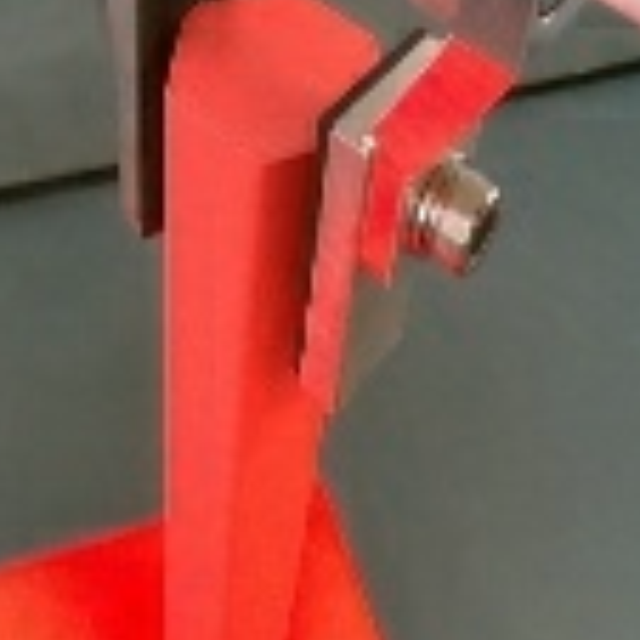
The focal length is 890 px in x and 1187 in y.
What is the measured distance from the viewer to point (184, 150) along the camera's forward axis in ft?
0.43

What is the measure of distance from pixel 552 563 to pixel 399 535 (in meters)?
0.06

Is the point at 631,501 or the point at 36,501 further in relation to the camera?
the point at 631,501

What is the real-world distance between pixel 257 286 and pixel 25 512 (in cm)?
20.6

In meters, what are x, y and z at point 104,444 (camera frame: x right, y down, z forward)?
(-0.082, 0.035, 0.330)

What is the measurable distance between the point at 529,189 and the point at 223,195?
0.33 meters

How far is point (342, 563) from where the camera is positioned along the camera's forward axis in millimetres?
256

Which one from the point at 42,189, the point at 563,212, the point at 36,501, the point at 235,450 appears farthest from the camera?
the point at 563,212

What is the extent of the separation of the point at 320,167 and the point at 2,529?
222 millimetres

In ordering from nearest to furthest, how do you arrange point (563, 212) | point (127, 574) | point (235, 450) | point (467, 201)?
point (467, 201)
point (235, 450)
point (127, 574)
point (563, 212)

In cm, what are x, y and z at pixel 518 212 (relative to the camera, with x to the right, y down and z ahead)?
(8.9, -3.6, 42.7)

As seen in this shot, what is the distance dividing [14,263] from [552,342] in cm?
22.9

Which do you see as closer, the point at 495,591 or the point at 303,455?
the point at 303,455

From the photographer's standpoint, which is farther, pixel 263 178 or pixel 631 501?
pixel 631 501

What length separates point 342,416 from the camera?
35.1 cm

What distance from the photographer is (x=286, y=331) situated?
14.6 centimetres

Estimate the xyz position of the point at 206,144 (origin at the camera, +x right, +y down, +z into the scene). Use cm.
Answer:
(-1.6, -1.9, 12.9)

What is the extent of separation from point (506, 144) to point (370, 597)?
0.21 meters

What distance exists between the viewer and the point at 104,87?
40.0 cm

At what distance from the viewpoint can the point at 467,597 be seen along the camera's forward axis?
31.5 centimetres

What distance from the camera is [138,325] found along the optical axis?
1.192 feet

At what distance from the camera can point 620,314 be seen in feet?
1.31

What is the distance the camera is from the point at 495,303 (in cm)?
39.4
